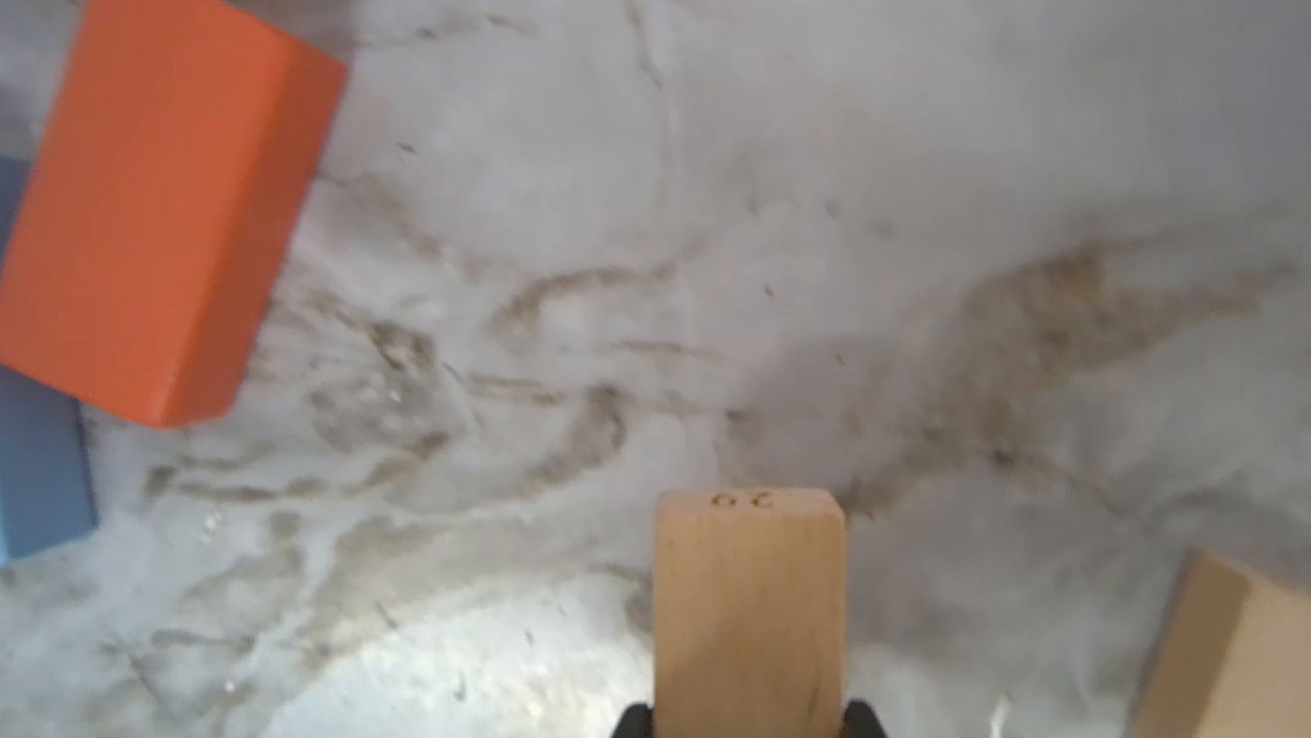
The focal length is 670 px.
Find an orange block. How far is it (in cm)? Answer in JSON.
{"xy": [197, 101], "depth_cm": 9.6}
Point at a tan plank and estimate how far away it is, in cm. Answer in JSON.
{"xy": [753, 548], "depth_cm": 8.5}
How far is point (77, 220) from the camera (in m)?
0.099
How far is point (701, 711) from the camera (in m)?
0.084
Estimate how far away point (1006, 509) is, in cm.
11.7
